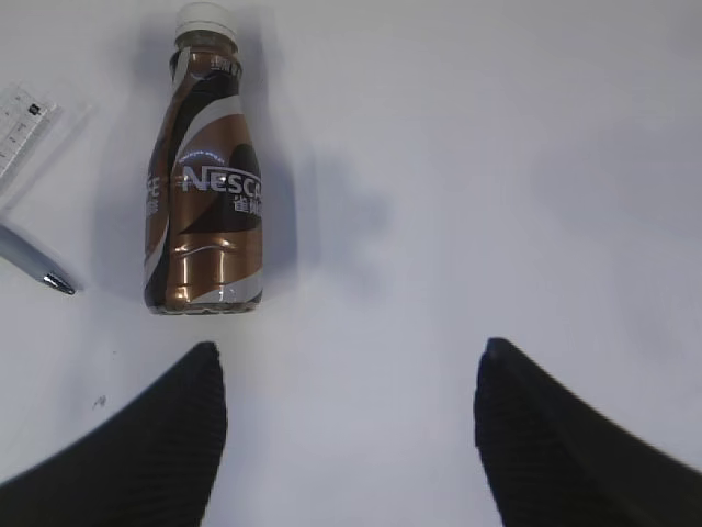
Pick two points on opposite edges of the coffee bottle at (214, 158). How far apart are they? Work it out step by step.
Actual span ≈ 5.1 cm
Edge pixels: (151, 158), (256, 158)
Span in the image = 256 − 151 = 105 px
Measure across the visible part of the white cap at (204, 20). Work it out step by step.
Actual span ≈ 2.9 cm
Edge pixels: (176, 19), (232, 22)
Span in the image = √((232 − 176)² + (22 − 19)²) = 56 px
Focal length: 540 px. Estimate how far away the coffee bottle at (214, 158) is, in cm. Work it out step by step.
Depth = focal length × actual span ÷ span in the image = 540 × 5.1 ÷ 105 = 26.2 cm
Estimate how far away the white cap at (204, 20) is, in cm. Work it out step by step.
Depth = focal length × actual span ÷ span in the image = 540 × 2.9 ÷ 56 = 28.0 cm
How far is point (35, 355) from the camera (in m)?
0.298
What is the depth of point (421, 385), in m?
0.312
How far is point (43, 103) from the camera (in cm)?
31.2
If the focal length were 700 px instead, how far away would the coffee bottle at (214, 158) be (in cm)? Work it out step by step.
Depth = focal length × actual span ÷ span in the image = 700 × 5.1 ÷ 105 = 34.0 cm
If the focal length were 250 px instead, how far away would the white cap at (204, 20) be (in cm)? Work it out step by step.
Depth = focal length × actual span ÷ span in the image = 250 × 2.9 ÷ 56 = 12.9 cm
